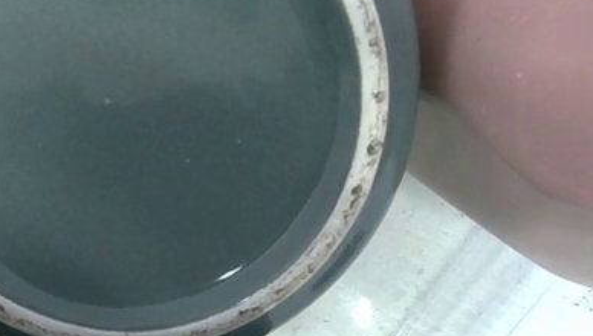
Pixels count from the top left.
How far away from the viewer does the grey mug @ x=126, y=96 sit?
0.088 m
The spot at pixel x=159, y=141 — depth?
0.090 m
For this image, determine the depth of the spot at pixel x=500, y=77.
0.094 m
